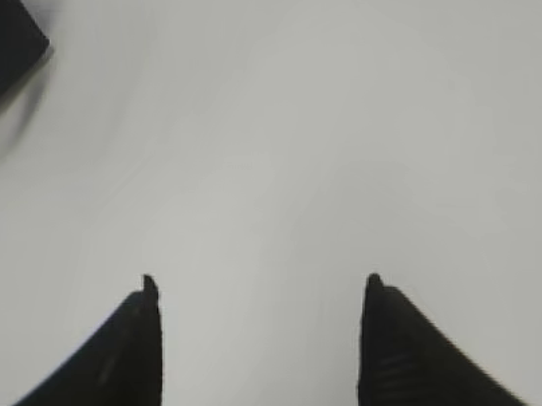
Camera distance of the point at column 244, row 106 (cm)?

53.9 centimeters

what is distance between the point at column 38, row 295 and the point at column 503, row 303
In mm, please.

303 millimeters

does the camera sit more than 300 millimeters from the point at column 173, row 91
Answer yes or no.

yes

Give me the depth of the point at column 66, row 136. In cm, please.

50.8 centimeters

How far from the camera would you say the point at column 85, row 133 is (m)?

0.511 meters

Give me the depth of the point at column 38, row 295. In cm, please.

42.3 centimeters

